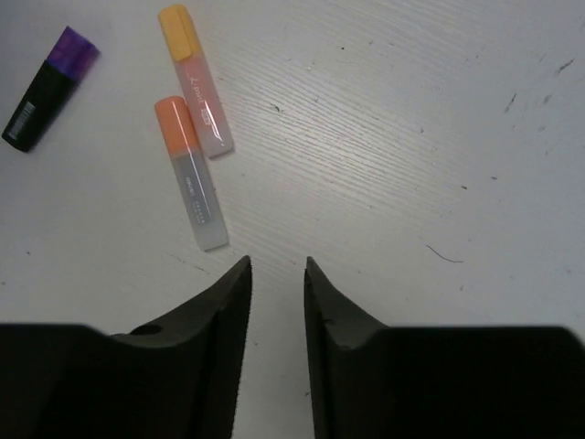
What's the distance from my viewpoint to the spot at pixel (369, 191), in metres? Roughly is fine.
0.27 metres

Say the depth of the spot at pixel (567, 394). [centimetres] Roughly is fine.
3 centimetres

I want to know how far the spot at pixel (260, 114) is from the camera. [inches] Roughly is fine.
11 inches

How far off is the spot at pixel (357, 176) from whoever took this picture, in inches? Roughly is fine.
11 inches

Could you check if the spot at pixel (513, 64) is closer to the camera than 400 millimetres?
Yes

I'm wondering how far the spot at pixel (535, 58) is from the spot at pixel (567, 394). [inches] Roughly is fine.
12 inches

